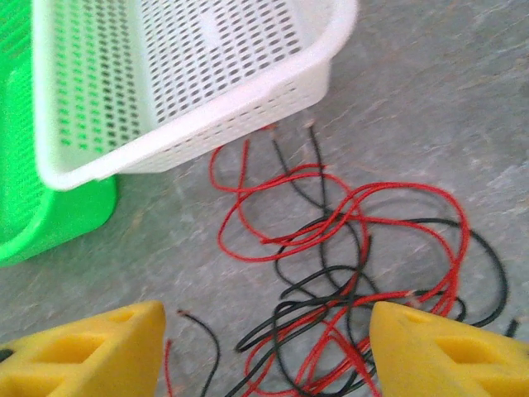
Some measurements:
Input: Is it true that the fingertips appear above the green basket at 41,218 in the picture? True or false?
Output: false
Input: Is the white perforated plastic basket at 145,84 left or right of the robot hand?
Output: left
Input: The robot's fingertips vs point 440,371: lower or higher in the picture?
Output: higher
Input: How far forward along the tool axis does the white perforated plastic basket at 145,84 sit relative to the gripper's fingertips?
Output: 31.7 centimeters
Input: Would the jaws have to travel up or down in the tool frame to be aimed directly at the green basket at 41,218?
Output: down
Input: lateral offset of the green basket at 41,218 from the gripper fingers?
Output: 18.3 centimeters left
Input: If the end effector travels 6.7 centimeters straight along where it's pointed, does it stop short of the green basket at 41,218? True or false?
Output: true
